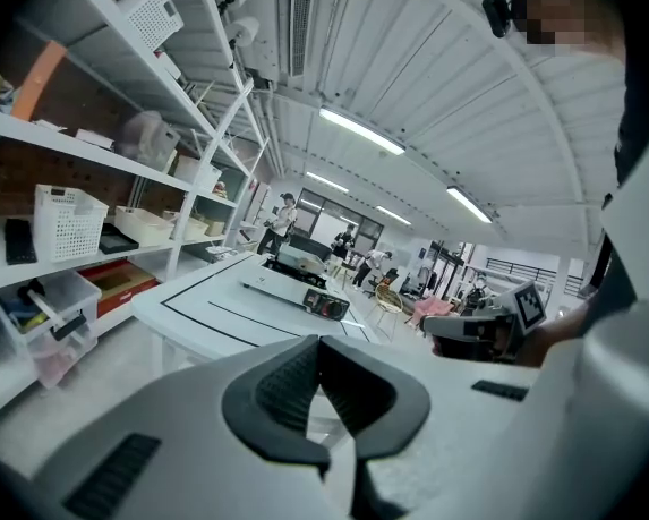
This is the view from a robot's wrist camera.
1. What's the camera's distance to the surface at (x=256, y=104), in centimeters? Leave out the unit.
178.3
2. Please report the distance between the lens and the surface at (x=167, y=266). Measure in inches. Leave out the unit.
39.9
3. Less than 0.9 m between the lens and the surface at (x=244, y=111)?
Nope.
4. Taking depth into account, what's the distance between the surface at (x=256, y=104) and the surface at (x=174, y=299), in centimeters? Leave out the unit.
278.2
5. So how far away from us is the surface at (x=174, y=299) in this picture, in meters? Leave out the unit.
0.272
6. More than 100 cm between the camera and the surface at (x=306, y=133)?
Yep.
